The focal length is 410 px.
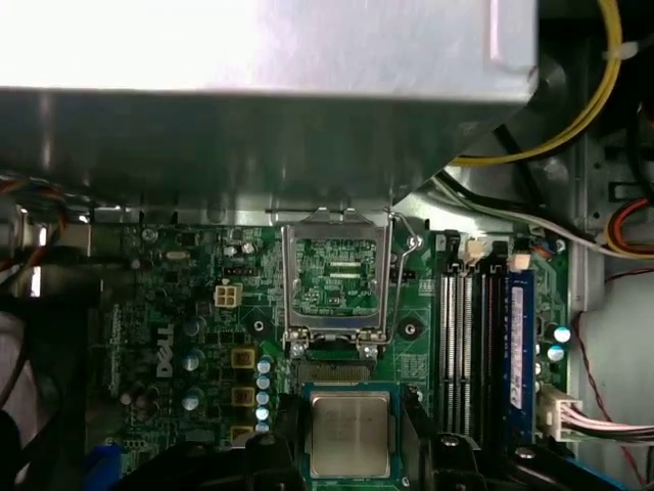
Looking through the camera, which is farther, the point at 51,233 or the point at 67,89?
the point at 51,233

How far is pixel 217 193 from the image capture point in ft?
0.520

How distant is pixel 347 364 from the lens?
19.8cm

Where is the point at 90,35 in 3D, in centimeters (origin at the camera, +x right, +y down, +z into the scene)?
(-3.6, -3.3, 6.1)

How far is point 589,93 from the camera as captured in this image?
0.687 ft

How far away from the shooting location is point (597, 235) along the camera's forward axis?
18.9cm

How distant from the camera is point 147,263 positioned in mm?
201

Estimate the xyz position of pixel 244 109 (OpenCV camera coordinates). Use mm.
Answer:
(-14, -24, 68)

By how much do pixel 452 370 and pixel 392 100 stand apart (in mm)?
166

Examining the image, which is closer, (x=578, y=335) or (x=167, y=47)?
(x=167, y=47)

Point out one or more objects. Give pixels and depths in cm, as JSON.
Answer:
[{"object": "cpu", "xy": [349, 435], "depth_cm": 14.8}, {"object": "green motherboard", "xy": [185, 308], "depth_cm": 20.0}, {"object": "open dark socket", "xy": [337, 281], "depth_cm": 20.0}]

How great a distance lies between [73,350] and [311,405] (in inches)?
3.46

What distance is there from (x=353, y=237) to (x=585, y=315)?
0.132 metres

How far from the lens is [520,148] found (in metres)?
0.214

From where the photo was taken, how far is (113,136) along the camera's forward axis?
85 mm

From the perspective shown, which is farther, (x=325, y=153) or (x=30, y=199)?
(x=30, y=199)

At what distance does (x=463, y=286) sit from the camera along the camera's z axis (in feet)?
0.648

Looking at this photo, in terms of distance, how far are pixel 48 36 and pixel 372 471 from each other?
6.17 inches
